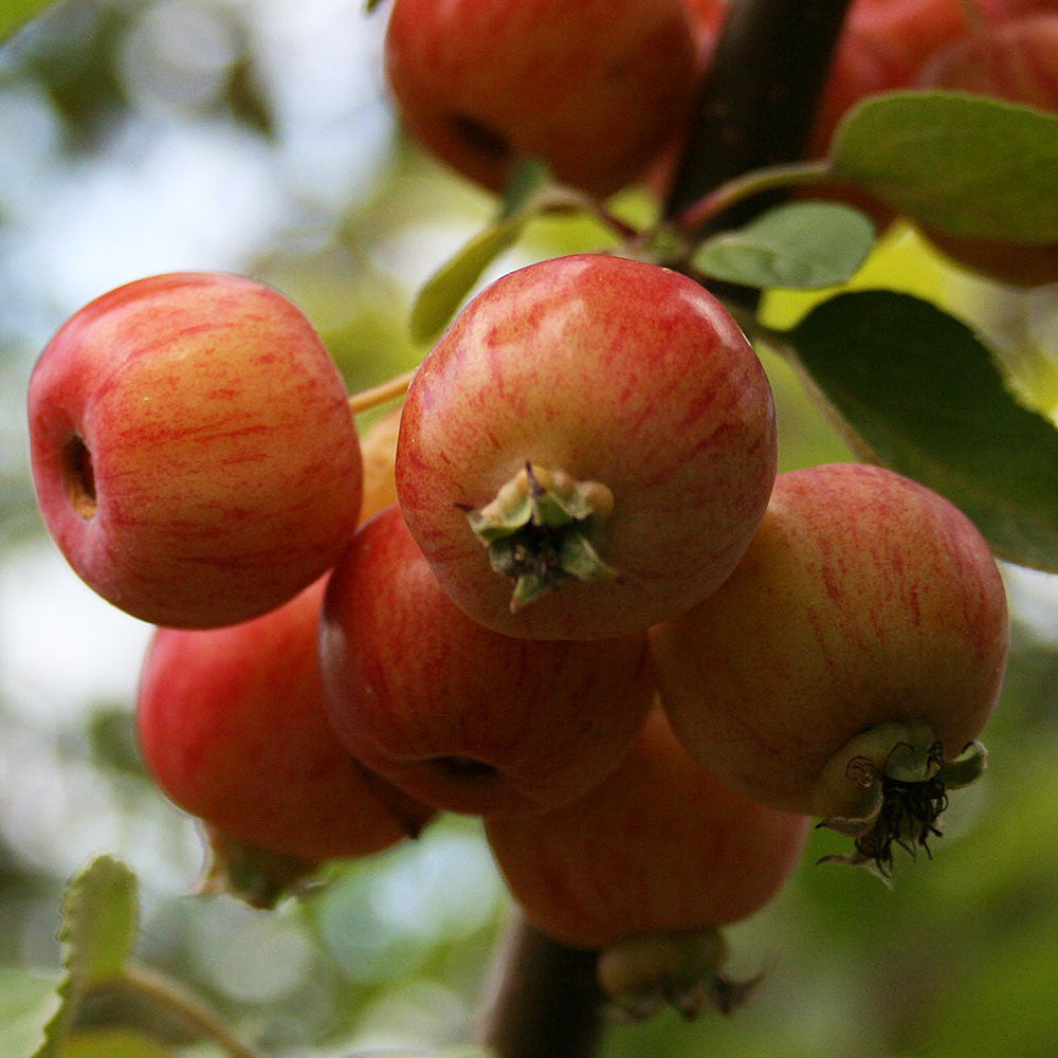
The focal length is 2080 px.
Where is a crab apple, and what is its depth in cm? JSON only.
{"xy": [845, 657], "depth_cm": 20.9}
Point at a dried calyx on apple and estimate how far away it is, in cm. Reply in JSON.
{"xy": [892, 790], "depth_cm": 21.5}
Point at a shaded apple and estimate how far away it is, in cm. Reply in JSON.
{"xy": [261, 742], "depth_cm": 25.7}
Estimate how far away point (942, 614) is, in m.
0.210
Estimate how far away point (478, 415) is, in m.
0.194
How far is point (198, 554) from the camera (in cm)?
21.8
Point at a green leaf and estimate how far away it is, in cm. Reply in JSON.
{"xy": [790, 247], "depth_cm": 25.2}
